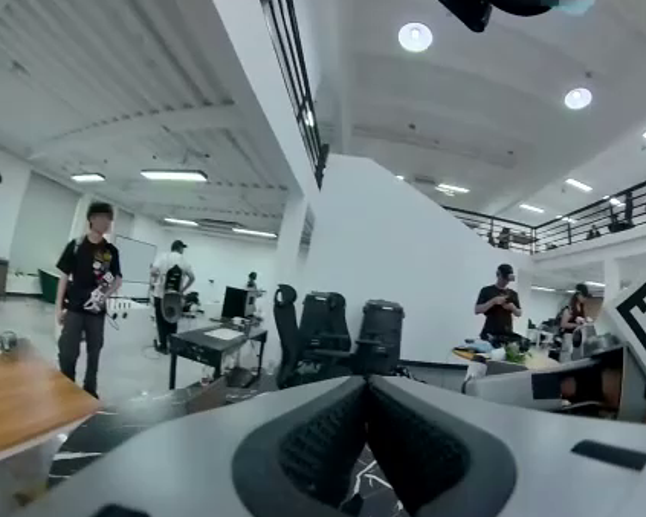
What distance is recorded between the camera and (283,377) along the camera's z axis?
1.759 meters

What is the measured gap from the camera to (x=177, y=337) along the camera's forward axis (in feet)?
5.933

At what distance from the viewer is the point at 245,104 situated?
5.745 feet

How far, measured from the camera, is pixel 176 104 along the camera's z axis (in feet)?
6.609

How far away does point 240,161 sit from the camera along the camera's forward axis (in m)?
3.125

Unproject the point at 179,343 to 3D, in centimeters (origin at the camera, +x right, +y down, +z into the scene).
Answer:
(-123.8, 69.9, 179.8)

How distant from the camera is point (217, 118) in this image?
2024 mm

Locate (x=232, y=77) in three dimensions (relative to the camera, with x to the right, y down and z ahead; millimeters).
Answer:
(-712, -1324, 1453)

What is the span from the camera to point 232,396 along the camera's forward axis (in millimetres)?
780

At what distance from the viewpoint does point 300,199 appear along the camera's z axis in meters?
3.480

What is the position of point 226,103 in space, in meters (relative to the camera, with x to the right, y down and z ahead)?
(-0.971, -1.477, 1.975)

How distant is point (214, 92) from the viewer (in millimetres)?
1839
